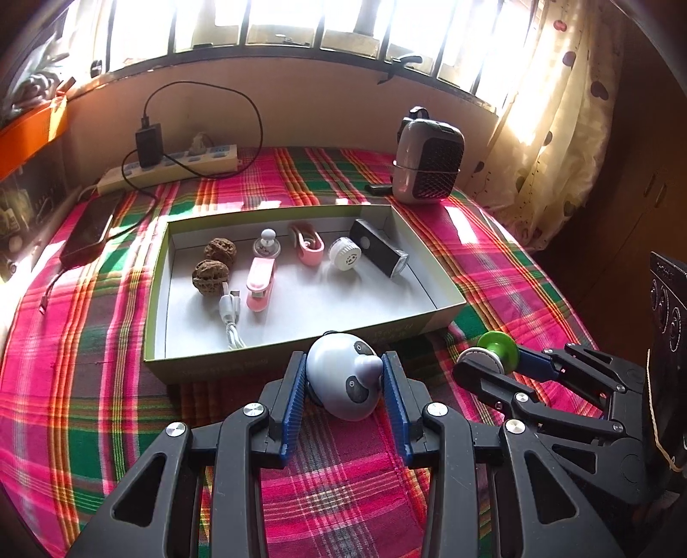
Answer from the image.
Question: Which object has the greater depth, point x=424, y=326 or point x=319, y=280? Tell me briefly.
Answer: Farther: point x=319, y=280

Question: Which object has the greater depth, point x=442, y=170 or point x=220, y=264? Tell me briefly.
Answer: Farther: point x=442, y=170

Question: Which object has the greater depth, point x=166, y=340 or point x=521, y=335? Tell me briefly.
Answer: Farther: point x=521, y=335

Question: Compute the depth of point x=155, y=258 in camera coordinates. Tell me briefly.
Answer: It's roughly 21.8 cm from the lens.

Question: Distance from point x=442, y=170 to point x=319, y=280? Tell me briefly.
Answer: Best guess: 26.0 cm.

